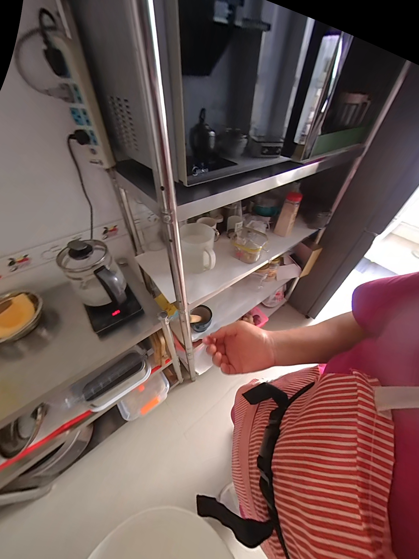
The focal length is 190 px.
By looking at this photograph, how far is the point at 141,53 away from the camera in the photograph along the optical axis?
259 mm

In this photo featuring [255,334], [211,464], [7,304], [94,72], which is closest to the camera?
[255,334]

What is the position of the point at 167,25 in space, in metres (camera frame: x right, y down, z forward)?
(-0.058, -0.352, 0.270)

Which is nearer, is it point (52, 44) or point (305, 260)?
point (52, 44)

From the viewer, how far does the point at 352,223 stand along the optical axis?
1.129m

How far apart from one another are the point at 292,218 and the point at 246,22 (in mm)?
1832

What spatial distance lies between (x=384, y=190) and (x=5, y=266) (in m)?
1.655

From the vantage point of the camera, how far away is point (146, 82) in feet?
0.915

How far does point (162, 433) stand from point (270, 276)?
47.10 inches

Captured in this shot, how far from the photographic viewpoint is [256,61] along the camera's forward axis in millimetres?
1509

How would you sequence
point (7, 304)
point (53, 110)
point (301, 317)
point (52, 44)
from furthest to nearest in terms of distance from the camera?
point (301, 317), point (53, 110), point (7, 304), point (52, 44)

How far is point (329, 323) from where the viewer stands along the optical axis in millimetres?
359

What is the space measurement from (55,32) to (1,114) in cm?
49.2

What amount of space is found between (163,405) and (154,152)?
1.346m

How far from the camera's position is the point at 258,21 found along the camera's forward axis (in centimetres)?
136.1

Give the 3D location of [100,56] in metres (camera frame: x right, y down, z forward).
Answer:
(-0.253, -0.517, 0.452)

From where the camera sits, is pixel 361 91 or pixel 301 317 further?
pixel 301 317

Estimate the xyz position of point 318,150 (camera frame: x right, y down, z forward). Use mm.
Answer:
(445, -527, 797)

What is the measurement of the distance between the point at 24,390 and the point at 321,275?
169.5 centimetres

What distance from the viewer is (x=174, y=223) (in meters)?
0.435

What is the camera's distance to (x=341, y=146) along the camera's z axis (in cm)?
87.1

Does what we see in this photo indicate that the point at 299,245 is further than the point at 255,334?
Yes

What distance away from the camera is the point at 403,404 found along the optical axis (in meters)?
0.153
